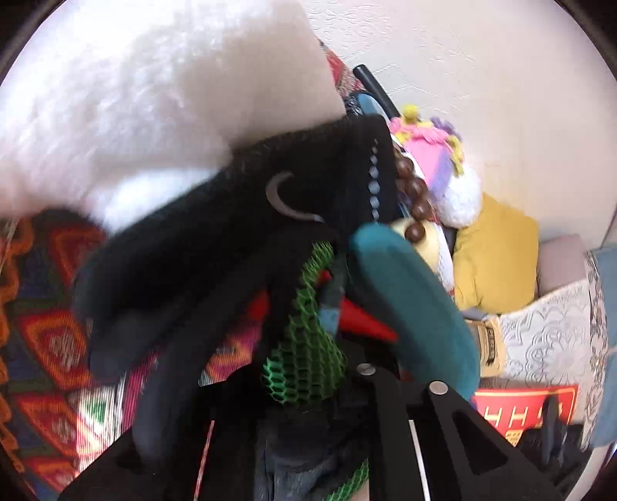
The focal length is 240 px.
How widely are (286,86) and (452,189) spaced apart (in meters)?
0.583

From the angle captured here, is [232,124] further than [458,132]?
No

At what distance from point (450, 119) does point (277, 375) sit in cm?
62.4

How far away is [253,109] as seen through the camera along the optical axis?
7.6cm

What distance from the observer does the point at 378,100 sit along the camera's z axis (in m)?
0.386

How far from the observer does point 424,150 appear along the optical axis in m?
0.199

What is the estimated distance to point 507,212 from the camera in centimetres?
56.9

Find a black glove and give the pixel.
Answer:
[216,239]

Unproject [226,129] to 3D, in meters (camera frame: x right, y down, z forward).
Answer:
(-0.029, -0.047, 0.073)

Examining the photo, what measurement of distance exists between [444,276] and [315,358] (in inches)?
13.77

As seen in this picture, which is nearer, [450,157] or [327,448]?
[327,448]

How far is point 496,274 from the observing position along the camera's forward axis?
21.94 inches

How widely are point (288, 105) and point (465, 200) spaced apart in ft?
1.981

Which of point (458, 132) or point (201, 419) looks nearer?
point (201, 419)

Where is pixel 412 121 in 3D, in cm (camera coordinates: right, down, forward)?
(11.2, -14.9, 20.6)

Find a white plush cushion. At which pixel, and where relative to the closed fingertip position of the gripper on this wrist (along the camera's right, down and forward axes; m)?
(146, 107), offset (-0.047, -0.079, -0.084)

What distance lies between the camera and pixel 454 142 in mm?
189

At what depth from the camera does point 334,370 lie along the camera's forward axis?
79 mm

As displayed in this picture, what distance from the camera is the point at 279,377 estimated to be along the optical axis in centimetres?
7.5

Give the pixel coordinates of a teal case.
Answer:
(409, 307)

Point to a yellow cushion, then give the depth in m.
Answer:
(498, 254), 0.558 m
